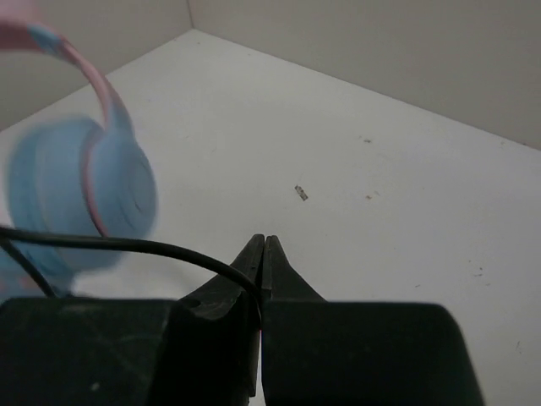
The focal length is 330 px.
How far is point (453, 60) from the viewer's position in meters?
0.55

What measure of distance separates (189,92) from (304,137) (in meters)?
0.27

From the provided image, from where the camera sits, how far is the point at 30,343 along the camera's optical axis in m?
0.03

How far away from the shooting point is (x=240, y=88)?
0.69m

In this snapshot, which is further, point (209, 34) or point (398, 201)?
point (209, 34)

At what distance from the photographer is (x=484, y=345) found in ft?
1.19

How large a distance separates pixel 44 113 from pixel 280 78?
0.48 m

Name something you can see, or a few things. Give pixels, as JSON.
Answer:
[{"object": "thin black cord", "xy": [152, 246]}]

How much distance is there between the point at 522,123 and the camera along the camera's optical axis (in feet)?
1.82

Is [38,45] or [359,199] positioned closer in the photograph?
[38,45]

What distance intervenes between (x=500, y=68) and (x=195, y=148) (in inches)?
20.18

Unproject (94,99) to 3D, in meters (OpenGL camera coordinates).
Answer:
(-0.376, 0.207, -0.672)

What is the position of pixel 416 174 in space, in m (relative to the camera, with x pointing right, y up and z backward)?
(0.221, 0.041, -0.529)

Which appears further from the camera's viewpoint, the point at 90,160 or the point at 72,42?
the point at 72,42

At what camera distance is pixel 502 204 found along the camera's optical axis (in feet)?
1.61

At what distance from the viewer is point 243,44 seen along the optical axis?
0.81 m

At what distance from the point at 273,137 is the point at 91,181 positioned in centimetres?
44.0

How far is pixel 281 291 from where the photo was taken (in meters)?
0.08
